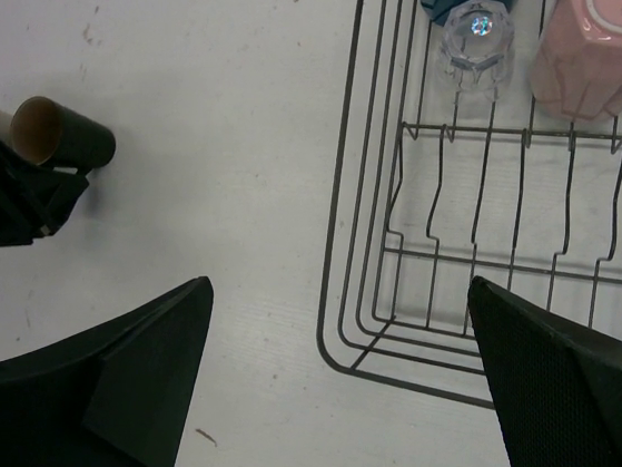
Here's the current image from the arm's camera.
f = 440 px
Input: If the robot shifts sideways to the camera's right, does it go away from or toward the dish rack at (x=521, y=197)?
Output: toward
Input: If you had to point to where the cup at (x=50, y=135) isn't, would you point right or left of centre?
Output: right
